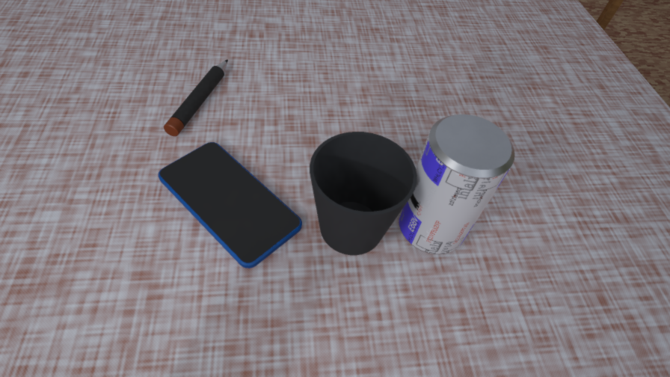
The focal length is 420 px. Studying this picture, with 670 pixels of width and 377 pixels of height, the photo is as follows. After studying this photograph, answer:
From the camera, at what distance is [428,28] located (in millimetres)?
632

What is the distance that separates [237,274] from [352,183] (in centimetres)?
13.5

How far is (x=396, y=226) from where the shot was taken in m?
0.408

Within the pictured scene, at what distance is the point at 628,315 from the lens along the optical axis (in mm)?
371

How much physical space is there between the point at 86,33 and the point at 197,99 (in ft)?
0.725

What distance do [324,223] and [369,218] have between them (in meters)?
0.054

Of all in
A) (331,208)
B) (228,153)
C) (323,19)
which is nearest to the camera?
(331,208)

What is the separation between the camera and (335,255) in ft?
1.257

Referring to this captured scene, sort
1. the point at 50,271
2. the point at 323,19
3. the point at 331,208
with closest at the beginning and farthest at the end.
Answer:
the point at 331,208 → the point at 50,271 → the point at 323,19

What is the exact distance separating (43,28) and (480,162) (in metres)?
0.589

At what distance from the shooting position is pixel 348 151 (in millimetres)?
371

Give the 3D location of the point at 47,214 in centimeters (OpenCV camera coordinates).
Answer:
(-26.6, 2.4, 38.4)

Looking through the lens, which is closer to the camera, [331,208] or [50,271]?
[331,208]

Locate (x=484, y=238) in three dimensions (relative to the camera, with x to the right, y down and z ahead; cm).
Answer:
(14.7, 4.9, 40.8)

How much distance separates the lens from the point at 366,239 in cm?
35.3

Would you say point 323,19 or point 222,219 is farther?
point 323,19

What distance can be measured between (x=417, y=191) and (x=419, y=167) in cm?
2.2

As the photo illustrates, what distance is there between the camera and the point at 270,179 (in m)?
0.431

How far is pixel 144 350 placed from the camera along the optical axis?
12.57 inches

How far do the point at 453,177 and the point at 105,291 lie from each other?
0.295 m

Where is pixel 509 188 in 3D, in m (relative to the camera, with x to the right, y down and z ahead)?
(0.189, 0.000, 0.451)

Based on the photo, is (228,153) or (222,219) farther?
(228,153)

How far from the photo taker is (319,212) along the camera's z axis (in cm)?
35.0
